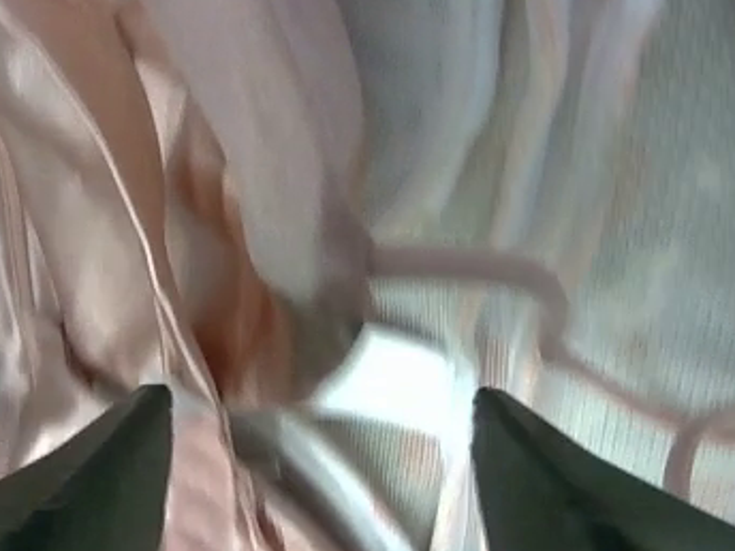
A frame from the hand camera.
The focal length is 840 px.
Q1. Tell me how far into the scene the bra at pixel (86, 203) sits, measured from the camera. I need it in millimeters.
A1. 170 mm

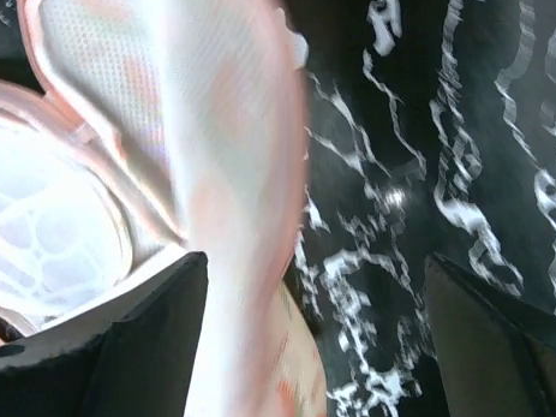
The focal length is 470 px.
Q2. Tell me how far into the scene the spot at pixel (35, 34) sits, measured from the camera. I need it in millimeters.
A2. 237 mm

